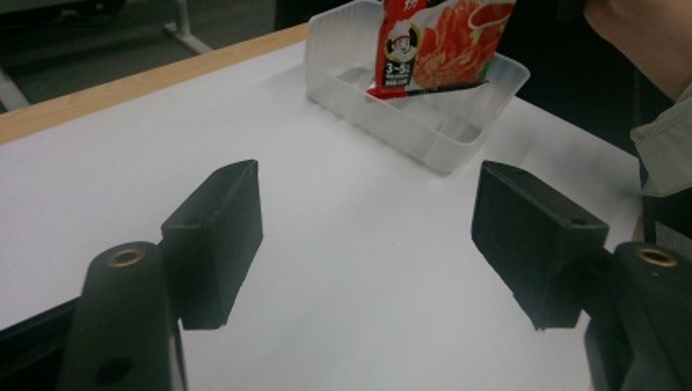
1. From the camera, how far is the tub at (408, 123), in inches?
The tub at (408, 123) lies at roughly 14.7 inches from the camera.
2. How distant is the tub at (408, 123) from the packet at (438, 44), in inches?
The actual distance between the packet at (438, 44) and the tub at (408, 123) is close to 3.4 inches.
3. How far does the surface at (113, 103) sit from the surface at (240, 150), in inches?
The surface at (113, 103) lies at a distance from the surface at (240, 150) of about 6.4 inches.
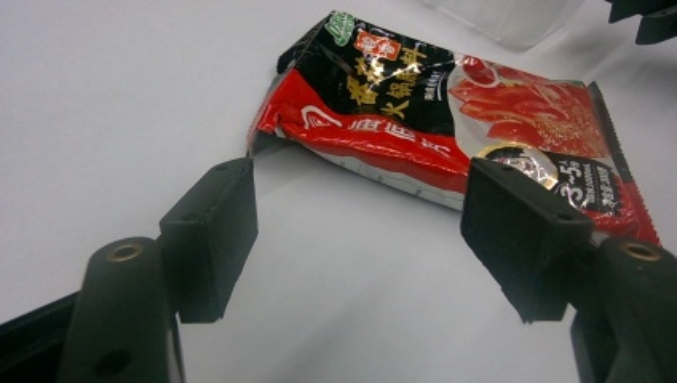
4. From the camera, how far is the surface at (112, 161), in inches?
The surface at (112, 161) lies at roughly 7.0 inches from the camera.
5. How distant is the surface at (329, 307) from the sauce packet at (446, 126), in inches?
The actual distance between the sauce packet at (446, 126) and the surface at (329, 307) is close to 4.7 inches.
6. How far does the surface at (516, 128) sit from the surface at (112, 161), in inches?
The surface at (516, 128) lies at a distance from the surface at (112, 161) of about 8.6 inches.
